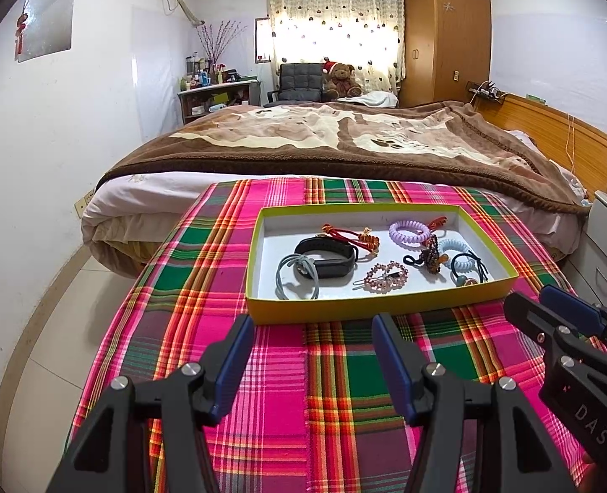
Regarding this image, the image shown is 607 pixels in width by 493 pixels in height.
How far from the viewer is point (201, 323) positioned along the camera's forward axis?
21.4 cm

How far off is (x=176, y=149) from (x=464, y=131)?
1476mm

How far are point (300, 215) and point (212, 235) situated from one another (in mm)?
116

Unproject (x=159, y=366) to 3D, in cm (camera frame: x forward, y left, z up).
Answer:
(17.5, 12.2, -10.0)

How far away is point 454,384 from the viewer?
0.061 meters

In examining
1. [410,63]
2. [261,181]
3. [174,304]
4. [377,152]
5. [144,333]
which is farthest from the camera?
[410,63]

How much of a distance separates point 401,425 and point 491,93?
213.3cm

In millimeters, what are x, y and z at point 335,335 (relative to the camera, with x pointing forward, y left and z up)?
(207, -27, -75)

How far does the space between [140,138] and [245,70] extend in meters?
1.364

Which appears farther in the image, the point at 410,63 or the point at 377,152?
the point at 410,63

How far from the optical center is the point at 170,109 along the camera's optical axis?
186.0 centimetres

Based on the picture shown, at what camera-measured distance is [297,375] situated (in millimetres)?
177

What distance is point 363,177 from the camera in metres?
0.575

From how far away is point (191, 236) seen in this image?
31.9cm

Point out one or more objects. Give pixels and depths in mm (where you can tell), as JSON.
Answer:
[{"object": "pink beaded clip", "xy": [381, 276], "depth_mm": 253}, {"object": "dark bead bracelet", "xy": [429, 255]}, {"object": "brown blanket", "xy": [316, 136], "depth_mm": 925}, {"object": "black wristband", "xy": [332, 264], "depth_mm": 247}, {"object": "shallow yellow-green tray", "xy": [374, 309]}, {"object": "grey hair tie", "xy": [293, 276]}]

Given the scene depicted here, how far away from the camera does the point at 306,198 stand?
1.301 ft

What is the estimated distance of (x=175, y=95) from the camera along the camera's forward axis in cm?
189.6

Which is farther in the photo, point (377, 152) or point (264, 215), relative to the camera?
point (377, 152)
